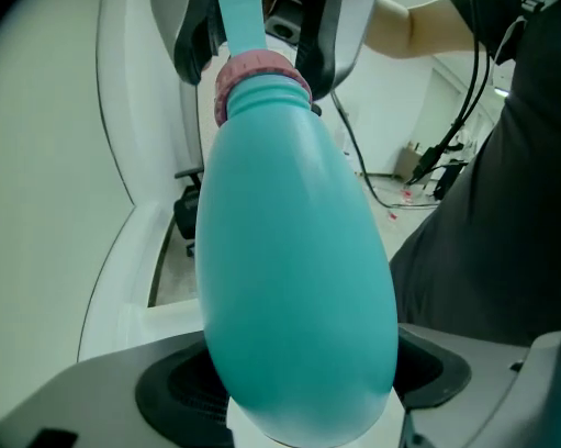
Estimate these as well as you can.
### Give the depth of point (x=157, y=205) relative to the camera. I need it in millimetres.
1460 mm

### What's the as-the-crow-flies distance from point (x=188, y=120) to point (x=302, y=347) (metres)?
2.548 m

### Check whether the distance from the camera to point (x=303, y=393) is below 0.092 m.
yes

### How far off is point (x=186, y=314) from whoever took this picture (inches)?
11.9 in

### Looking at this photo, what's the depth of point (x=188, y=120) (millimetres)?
1855 mm

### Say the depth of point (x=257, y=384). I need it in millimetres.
43 mm

